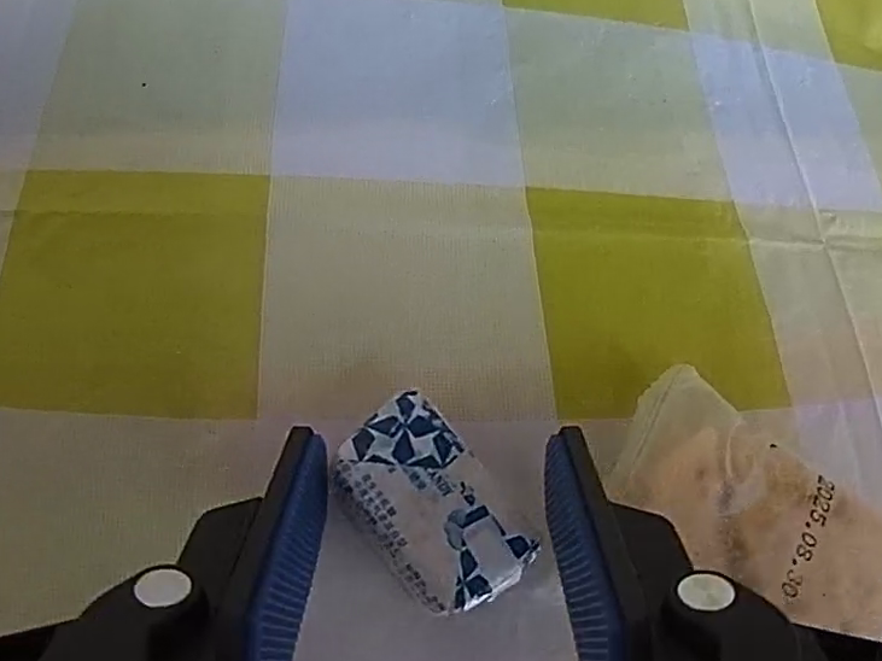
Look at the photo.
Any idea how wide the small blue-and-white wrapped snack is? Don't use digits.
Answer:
Two centimetres
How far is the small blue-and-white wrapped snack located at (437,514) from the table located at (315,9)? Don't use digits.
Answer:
Thirteen centimetres
